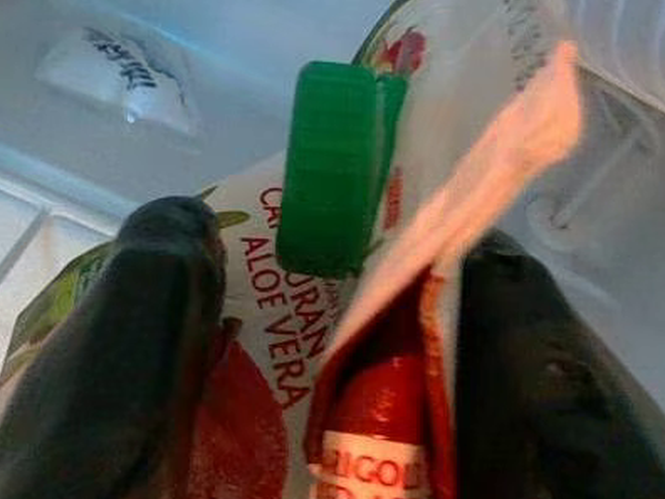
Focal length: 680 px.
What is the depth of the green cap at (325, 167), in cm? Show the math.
Real size ≈ 1.3 cm
Edge pixels: (286, 160), (385, 179)
Apparent size = √((385 − 286)² + (179 − 160)²) = 101 px
Distance from the camera = focal length × real size / apparent size = 680 × 1.3 / 101 = 8.8 cm
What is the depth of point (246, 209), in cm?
10.1
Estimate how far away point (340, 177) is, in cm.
8.5
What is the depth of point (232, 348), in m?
0.088
